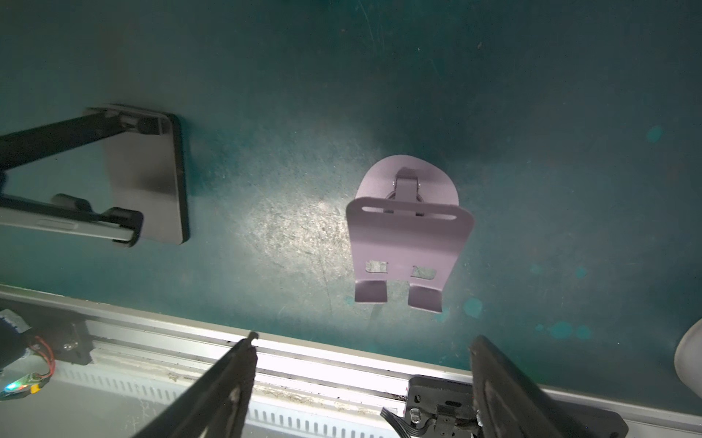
How far in the gripper's pointing direction does the empty purple stand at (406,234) lie beyond the fingertips?
4.1 cm

From the hand camera, give the empty purple stand's vertical offset from the gripper centerline.
up by 2.4 cm

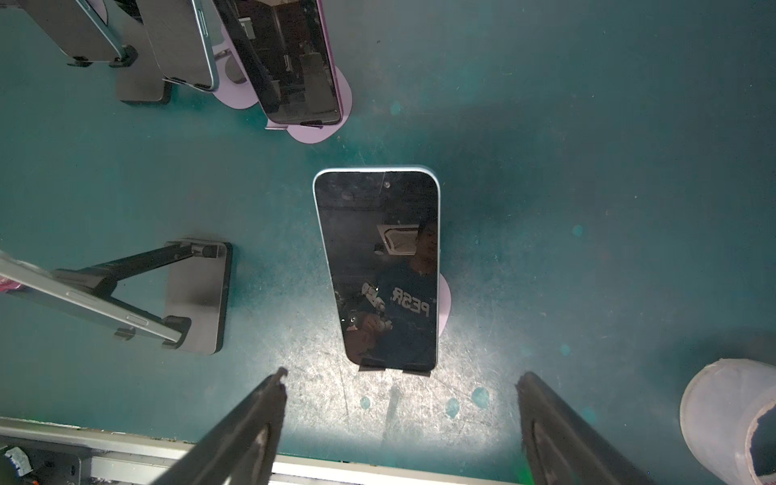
How far in the gripper's pointing direction does the purple-edged phone at (294,63) lie beyond the fingertips?
17.8 cm

From the hand camera, give the purple-edged phone at (294,63)'s vertical offset from the gripper centerline.
up by 10.3 cm

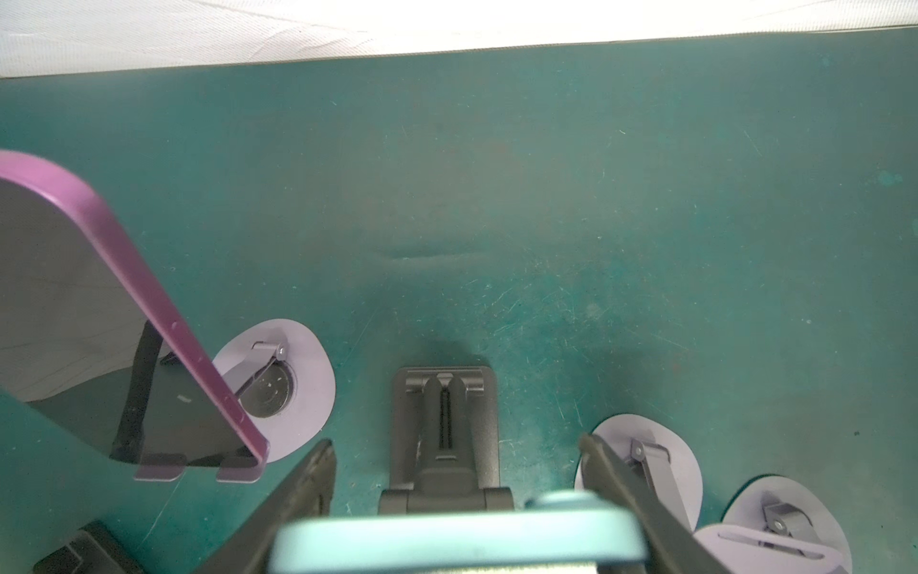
How far in the gripper's pointing direction does the stand at (445,432) lie beyond the fingertips?
4.3 cm

From the hand camera, give the purple-edged phone at (125,298)'s vertical offset from the gripper centerline.
up by 4.6 cm

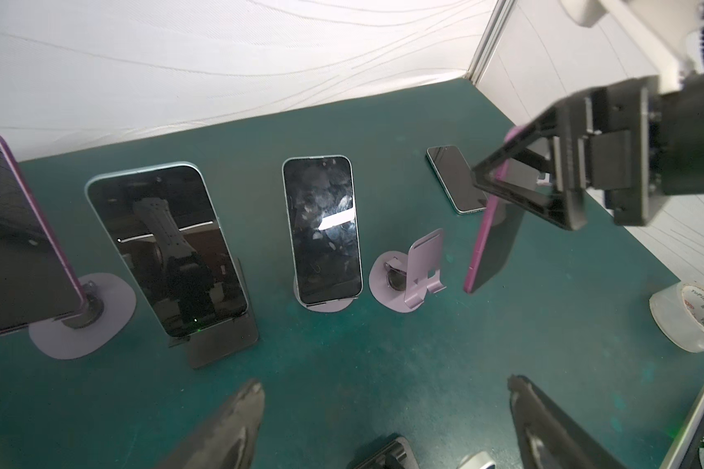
How far in the gripper's pointing direction does the empty lilac phone stand at (416,278) lie beyond the fingertips?
21.3 cm

